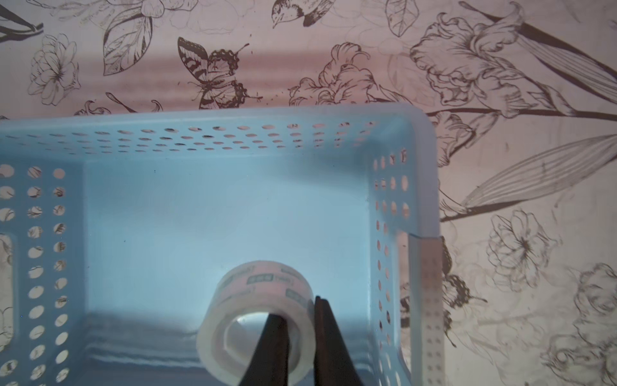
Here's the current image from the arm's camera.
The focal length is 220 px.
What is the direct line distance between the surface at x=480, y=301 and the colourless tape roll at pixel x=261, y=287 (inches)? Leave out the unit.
8
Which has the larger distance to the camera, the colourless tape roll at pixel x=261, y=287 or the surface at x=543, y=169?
surface at x=543, y=169
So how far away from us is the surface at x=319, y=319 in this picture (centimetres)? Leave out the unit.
8
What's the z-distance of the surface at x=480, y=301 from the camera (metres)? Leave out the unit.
0.19
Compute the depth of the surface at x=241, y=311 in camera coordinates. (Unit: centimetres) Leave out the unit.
7
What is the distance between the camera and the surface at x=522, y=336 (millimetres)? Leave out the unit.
186
